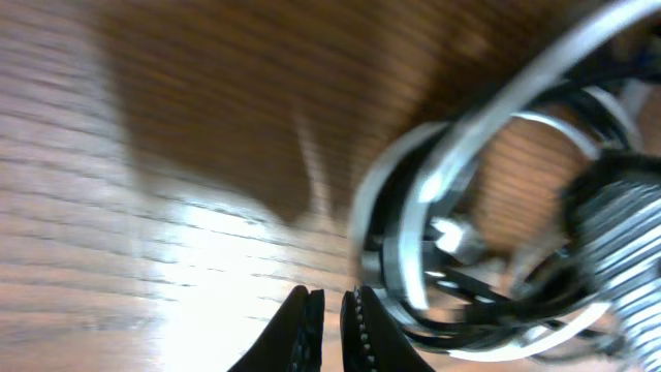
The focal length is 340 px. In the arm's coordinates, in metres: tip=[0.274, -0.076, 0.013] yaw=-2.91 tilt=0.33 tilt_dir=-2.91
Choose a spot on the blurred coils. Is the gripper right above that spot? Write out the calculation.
Blurred coils: at (414, 227)
Going straight down, the gripper lands at: (306, 252)
Gap right in the image ≈ 0.035 m
Gap up in the image ≈ 0.009 m
Image right, in the arm's axes = (cos(yaw), sin(yaw)) = (cos(-2.91), sin(-2.91)) = (-0.973, -0.230)
Image up, in the arm's axes = (-sin(yaw), cos(yaw)) = (0.230, -0.973)
Move = gap right × image right + gap up × image up = 0.035 × (-0.973, -0.230) + 0.009 × (0.230, -0.973) = (-0.032, -0.017) m
Target = tip + move = (0.274, -0.076) + (-0.032, -0.017) = (0.242, -0.093) m
Distance to move = √((-0.032)² + (-0.017)²) = 0.036 m
Lined up (within 0.02 m)? 0.036 ≥ 0.02, so no
